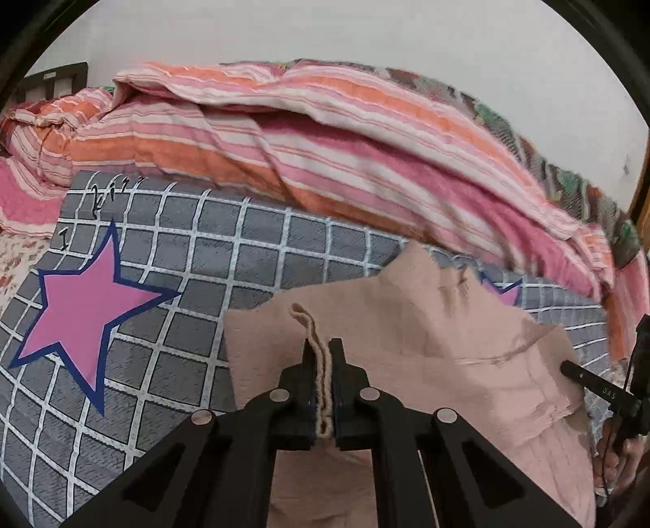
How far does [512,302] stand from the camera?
0.265m

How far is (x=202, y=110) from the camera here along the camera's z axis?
204 millimetres

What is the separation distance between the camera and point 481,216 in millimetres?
254

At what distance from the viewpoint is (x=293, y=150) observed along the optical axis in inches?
8.96

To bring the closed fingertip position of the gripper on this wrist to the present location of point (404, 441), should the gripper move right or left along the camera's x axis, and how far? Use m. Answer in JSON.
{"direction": "right", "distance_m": 0.022}

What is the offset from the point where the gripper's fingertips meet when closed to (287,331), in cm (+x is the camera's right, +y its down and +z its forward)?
(-2.1, -0.4, 2.6)

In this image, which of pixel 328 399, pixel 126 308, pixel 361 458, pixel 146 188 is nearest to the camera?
pixel 328 399

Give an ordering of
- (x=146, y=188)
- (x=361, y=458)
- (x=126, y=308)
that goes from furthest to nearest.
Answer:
(x=146, y=188), (x=126, y=308), (x=361, y=458)

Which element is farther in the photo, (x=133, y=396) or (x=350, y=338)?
(x=350, y=338)

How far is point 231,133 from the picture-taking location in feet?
0.707

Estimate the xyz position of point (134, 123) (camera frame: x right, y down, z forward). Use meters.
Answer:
(-0.234, -0.199, 0.197)

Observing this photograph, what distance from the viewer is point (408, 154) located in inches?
8.96

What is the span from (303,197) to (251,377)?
0.609 ft

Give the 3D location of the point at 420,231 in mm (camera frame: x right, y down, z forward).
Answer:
(114, -58, 269)

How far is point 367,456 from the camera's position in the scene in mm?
108

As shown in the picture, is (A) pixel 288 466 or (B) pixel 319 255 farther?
(B) pixel 319 255

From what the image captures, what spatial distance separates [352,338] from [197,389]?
0.382 feet

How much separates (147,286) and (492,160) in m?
0.404

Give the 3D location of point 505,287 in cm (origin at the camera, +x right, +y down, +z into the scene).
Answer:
(24.6, 0.7, 26.9)

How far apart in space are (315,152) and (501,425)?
0.997 feet

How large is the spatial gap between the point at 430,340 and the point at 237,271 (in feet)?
0.583

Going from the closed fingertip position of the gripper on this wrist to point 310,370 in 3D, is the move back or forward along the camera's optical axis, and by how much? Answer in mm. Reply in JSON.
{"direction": "back", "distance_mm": 40}

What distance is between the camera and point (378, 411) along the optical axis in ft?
0.223

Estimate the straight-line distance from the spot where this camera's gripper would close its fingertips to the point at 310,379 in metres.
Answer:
0.045

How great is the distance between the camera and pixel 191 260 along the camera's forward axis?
20.3cm

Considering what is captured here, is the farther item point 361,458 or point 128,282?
point 128,282

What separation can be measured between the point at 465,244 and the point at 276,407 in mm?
296
